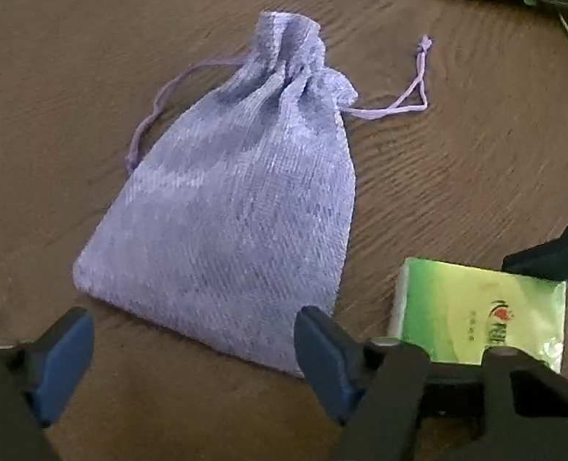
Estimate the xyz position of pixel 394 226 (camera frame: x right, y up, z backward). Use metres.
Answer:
(0.045, 0.001, -0.222)

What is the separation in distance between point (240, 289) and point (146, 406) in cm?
5.6

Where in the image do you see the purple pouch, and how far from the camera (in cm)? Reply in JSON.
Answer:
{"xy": [237, 199], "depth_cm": 18.9}

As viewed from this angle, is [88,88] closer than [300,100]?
No

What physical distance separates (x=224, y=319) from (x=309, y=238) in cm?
4.1

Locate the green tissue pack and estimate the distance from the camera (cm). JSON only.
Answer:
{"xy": [485, 316], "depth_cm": 18.3}

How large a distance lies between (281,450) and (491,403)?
121 mm

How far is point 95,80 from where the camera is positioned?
248mm

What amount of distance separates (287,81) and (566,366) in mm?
164

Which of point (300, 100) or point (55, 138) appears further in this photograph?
point (55, 138)

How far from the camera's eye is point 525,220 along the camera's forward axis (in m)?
0.23

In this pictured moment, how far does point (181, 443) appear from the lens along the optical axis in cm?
18.5

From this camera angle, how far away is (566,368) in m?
0.20

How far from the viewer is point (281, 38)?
0.21m

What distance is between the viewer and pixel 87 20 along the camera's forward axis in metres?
0.26

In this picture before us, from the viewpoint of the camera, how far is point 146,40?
10.19 inches

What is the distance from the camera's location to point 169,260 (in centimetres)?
18.9

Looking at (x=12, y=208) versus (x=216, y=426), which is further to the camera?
(x=12, y=208)

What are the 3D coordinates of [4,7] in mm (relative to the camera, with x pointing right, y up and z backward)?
(-161, 130, -269)
